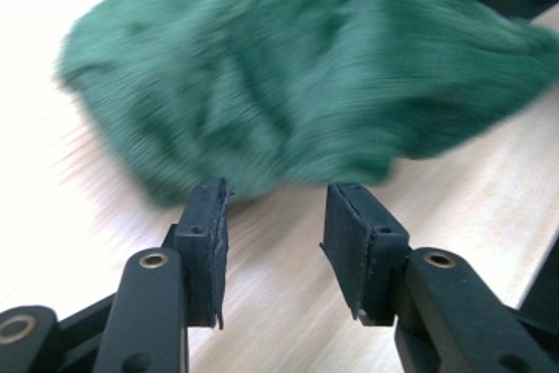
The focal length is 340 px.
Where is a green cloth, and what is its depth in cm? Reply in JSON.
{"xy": [302, 86], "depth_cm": 12.1}
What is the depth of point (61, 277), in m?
0.141
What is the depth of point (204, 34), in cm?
10.4
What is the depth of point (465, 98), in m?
0.094
